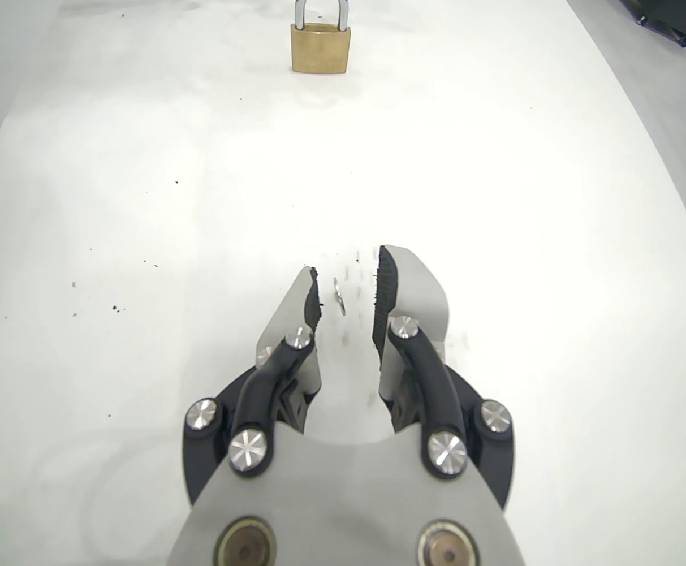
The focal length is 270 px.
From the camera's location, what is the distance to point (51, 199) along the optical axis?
0.156 metres

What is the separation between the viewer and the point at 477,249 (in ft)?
0.595

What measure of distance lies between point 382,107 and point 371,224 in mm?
110

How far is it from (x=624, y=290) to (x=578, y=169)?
4.26 inches

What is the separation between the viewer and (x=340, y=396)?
0.145 meters

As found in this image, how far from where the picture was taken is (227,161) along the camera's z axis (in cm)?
17.8

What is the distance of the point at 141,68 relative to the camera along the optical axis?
192mm

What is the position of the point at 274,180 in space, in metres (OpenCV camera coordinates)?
(-0.045, -0.070, 0.178)

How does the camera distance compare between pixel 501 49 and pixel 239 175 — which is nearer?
pixel 239 175

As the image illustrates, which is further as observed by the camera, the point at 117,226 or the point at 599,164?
the point at 599,164

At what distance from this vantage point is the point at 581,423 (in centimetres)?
15.8

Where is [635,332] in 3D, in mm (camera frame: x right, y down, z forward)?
(208, 36, 182)

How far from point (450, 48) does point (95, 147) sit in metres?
0.322

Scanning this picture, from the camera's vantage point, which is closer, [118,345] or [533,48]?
[118,345]

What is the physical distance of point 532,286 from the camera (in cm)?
17.9

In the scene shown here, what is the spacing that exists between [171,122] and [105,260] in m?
0.109

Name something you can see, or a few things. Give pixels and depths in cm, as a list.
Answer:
- lock [320,42]: 18.6 cm
- key [339,300]: 15.8 cm

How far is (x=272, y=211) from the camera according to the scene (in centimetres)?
17.1
